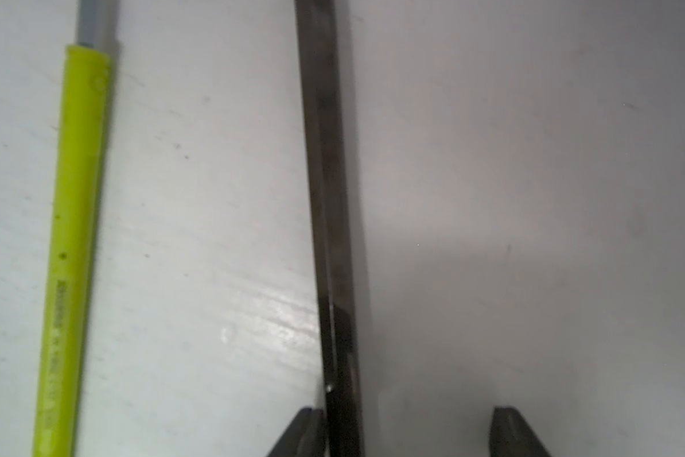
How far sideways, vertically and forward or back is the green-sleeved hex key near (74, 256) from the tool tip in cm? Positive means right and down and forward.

(-8, -4, +2)

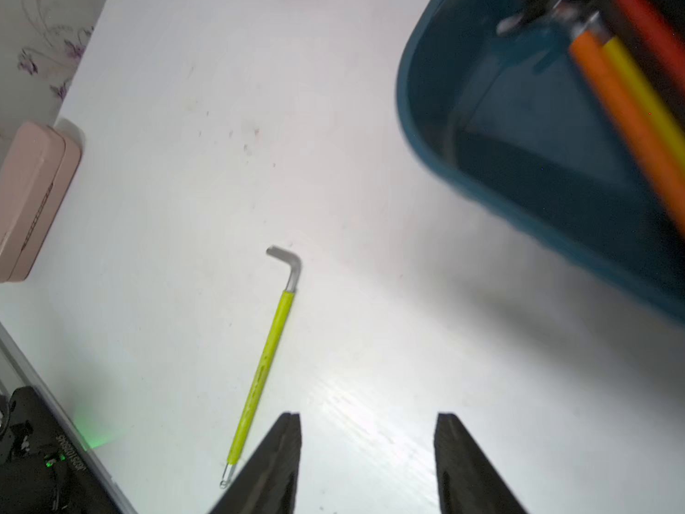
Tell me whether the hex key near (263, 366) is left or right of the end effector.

left

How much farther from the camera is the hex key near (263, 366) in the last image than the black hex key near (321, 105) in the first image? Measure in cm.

13

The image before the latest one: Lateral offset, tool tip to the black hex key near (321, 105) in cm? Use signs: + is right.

-2

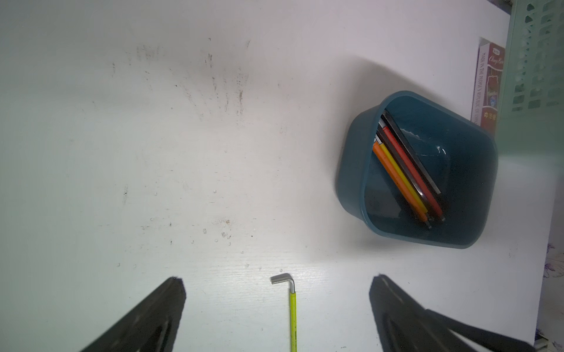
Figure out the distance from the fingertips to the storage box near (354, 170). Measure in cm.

18

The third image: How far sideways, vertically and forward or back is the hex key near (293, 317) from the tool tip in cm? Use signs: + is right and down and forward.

(+2, +20, +10)

